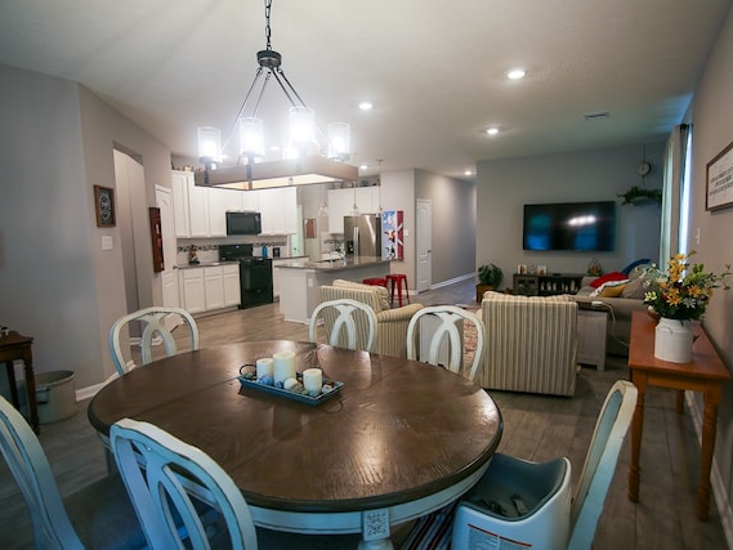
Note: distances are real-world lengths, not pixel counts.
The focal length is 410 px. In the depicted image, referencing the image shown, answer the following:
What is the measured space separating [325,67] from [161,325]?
215 centimetres

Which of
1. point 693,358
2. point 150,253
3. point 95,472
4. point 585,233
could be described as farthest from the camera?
point 585,233

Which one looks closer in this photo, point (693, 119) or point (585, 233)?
point (693, 119)

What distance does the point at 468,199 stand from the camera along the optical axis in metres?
11.0

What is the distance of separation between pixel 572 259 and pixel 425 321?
12.8ft

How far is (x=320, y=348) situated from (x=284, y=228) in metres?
6.14

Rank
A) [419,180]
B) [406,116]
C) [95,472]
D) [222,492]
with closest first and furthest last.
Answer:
[222,492] < [95,472] < [406,116] < [419,180]

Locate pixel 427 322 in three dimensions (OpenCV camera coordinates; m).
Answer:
(0.62, 0.48, 4.17)

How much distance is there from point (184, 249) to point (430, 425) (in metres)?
6.66

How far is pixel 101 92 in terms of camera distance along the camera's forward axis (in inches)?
143

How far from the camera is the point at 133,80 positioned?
3.35 m

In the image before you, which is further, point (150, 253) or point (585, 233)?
point (585, 233)

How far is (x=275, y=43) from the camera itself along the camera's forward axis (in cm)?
273

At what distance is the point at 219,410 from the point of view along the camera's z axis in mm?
1591

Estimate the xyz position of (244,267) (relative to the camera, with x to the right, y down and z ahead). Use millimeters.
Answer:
(-2145, -135, 7371)

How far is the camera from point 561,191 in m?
6.81

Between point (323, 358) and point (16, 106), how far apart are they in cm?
308

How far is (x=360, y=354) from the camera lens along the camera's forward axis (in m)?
2.25

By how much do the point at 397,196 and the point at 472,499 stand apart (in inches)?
298

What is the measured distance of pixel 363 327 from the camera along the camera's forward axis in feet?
13.7

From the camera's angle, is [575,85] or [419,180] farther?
[419,180]

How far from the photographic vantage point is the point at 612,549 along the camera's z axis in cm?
179

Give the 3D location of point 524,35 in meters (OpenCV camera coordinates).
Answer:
(1.02, -1.54, 2.64)
